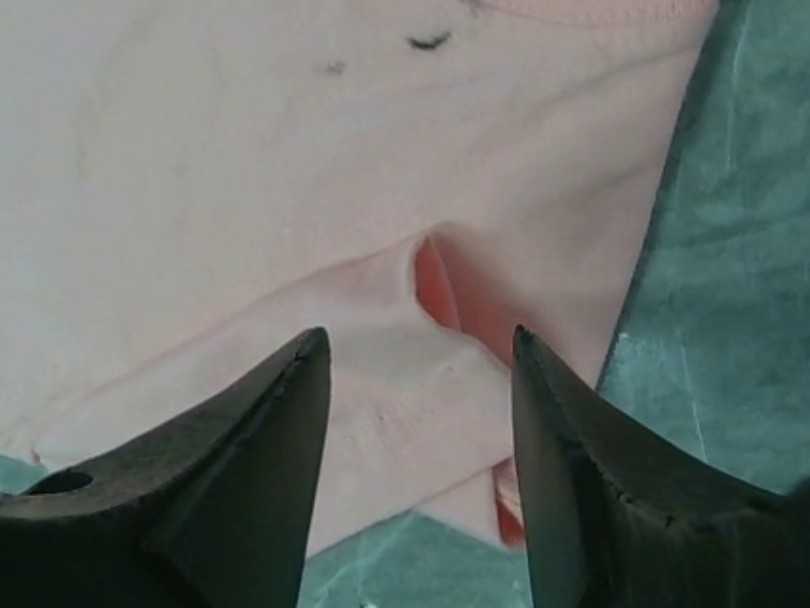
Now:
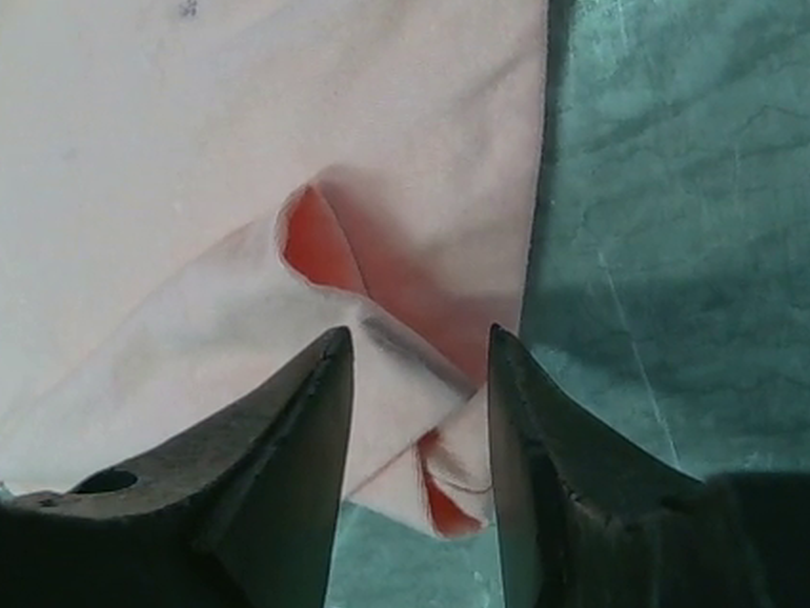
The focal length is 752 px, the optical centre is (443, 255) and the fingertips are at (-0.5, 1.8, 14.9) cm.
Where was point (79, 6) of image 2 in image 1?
[221, 45]
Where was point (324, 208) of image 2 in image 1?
[436, 257]
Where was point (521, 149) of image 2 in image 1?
[628, 238]
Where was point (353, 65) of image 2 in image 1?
[489, 146]
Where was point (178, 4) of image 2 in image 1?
[325, 63]
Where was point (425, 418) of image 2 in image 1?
[507, 445]
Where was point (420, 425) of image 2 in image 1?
[501, 451]
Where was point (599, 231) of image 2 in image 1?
[680, 310]
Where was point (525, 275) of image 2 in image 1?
[611, 337]
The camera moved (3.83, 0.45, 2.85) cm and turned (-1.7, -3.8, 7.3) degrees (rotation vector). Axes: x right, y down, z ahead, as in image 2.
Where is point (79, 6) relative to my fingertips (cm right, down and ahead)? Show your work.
Match in image 1: (221, 45)
Lens distortion: small
Without the rotation = (221, 45) rotated by (1.7, 3.8, -7.3) degrees = (247, 51)
Parallax in x = 247 - 79 = 168 px
Pixels from centre = 247 - 443 = -196 px
Depth = (focal length * move right - pixels from centre * move ahead) / parallax = (752 * 3.83 - (-196) * 2.85) / 168 = (2880.16 - (-558.6)) / 168 = 3438.76 / 168 = 20.5 cm
Right of the camera ~ -10.1 cm
Down from the camera ~ -6.9 cm
Offset = (right, down, depth) - fingertips = (-10.1, -6.9, 20.5) - (-0.5, 1.8, 14.9) = (-9.6, -8.7, 5.6) cm
Is that point where the fingertips would close? no
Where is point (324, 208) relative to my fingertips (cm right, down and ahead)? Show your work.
Match in image 1: (436, 257)
Lens distortion: small
Without the rotation = (436, 257) rotated by (1.7, 3.8, -7.3) degrees = (485, 232)
Parallax in x = 485 - 324 = 161 px
Pixels from centre = 485 - 443 = 42 px
Depth = (focal length * move right - pixels from centre * move ahead) / parallax = (752 * 3.83 - 42 * 2.85) / 161 = (2880.16 - 119.7) / 161 = 2760.46 / 161 = 17.1 cm
Right of the camera = (x - centre x) * depth / focal length = (324 - 443) * 17.1 / 752 = -2.7 cm
Down from the camera = (y - centre y) * depth / focal length = (208 - 255) * 17.1 / 752 = -1.1 cm
Offset = (right, down, depth) - fingertips = (-2.7, -1.1, 17.1) - (-0.5, 1.8, 14.9) = (-2.2, -2.9, 2.2) cm
Is that point where the fingertips would close? no
